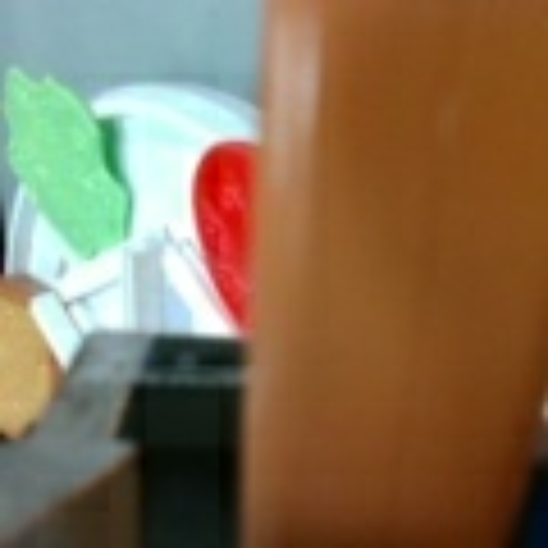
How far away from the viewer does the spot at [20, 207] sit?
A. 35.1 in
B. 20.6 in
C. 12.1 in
C
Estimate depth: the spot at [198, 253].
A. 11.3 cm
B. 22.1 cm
B
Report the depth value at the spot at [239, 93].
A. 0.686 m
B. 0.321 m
B
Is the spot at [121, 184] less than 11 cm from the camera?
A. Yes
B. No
B
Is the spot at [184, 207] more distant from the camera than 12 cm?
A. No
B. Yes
B
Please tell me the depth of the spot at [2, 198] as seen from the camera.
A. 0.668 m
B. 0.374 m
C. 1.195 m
B
